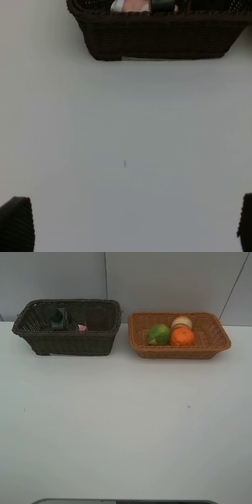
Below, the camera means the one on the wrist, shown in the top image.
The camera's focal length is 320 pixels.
The gap between the jaw tips and the dark basket @ [161, 39] is about 17in.
